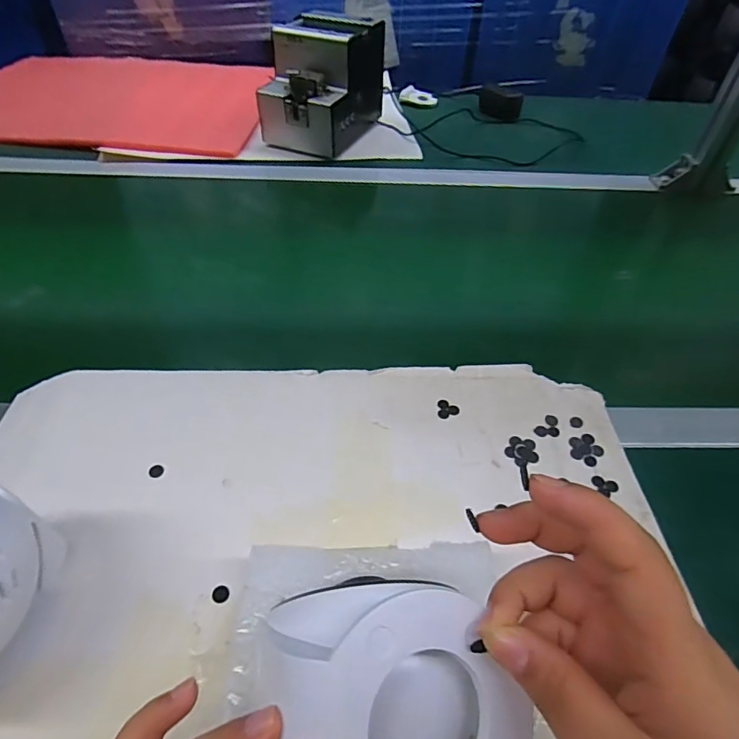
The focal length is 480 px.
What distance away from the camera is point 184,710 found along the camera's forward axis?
0.185 meters

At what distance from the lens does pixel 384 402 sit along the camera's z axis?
408mm

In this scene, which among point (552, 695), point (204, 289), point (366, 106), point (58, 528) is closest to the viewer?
point (552, 695)

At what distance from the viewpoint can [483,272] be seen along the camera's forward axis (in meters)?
1.271

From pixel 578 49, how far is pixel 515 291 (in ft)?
1.732

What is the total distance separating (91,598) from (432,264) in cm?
116.6

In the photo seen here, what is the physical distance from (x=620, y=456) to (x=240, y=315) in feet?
4.122

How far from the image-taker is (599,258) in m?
1.058

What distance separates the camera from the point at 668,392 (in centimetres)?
168.3

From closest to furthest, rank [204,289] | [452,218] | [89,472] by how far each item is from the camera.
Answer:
[89,472] < [452,218] < [204,289]

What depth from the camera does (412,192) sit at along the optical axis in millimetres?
1260

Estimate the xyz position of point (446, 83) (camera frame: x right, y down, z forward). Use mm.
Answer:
(167, -623, 1044)

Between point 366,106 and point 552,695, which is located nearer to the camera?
point 552,695

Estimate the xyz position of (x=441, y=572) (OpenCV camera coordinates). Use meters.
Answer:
(0.041, 0.118, 0.277)

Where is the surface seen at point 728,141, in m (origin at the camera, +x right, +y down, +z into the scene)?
(0.499, -0.317, 0.667)

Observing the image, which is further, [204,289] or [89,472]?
[204,289]

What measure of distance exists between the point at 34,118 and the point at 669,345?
6.073ft

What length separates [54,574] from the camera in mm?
303

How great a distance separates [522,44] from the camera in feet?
3.303

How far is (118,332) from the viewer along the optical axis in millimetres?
1361

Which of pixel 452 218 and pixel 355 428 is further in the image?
pixel 452 218

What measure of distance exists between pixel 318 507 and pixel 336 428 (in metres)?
0.071

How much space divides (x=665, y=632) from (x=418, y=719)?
4.00 inches
